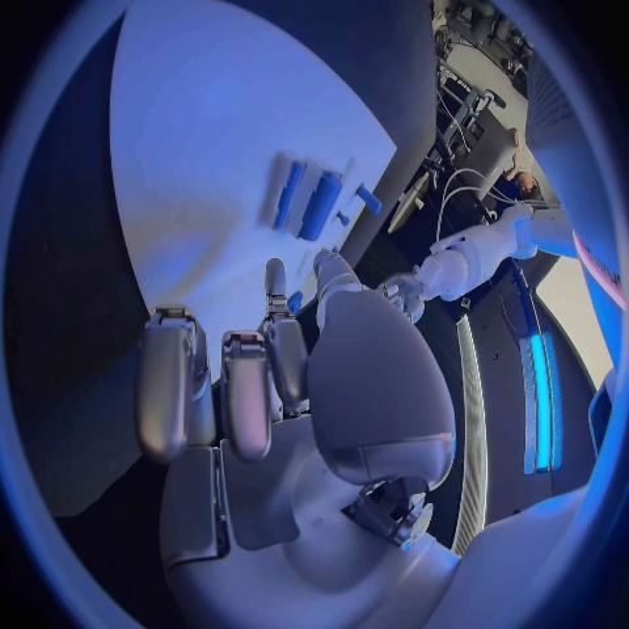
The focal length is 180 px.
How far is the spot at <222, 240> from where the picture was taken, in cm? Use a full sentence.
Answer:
The camera sees the spot at <222, 240> at a depth of 12.7 centimetres.
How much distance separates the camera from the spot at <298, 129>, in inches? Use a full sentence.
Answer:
The spot at <298, 129> is at a depth of 4.2 inches.
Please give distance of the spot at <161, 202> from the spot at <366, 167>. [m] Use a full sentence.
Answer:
The segment joining the spot at <161, 202> and the spot at <366, 167> has a length of 0.259 metres.
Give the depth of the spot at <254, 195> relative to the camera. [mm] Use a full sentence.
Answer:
The spot at <254, 195> appears at a camera distance of 123 millimetres.
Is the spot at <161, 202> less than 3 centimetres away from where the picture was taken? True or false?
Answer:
false
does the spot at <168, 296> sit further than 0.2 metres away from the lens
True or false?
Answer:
false
